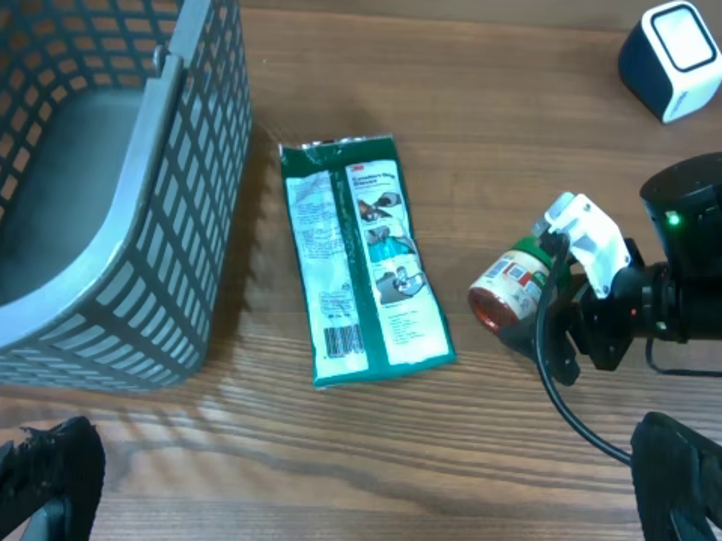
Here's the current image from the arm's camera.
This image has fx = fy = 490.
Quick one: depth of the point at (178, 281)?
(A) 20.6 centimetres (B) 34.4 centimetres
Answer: (B) 34.4 centimetres
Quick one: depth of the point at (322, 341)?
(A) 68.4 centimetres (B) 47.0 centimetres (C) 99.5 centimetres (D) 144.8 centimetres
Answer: (B) 47.0 centimetres
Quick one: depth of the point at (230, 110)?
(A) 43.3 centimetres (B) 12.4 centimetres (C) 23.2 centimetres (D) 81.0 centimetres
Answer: (A) 43.3 centimetres
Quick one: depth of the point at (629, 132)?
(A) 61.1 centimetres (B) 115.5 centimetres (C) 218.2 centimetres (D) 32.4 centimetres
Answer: (A) 61.1 centimetres
